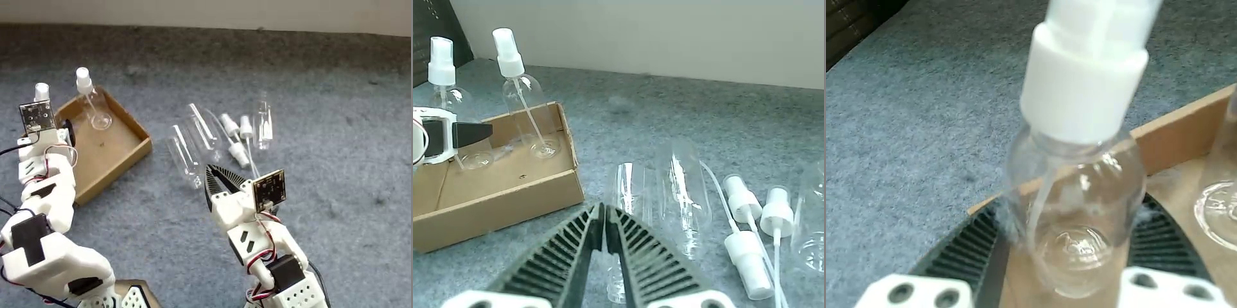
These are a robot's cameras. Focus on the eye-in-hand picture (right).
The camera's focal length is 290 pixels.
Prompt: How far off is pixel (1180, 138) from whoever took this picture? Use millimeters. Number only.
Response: 149

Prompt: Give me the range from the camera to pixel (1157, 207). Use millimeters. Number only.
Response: 105

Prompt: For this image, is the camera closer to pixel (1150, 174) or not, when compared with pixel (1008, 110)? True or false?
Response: true

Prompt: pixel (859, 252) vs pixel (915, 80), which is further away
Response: pixel (915, 80)

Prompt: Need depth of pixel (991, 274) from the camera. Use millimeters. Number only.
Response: 93

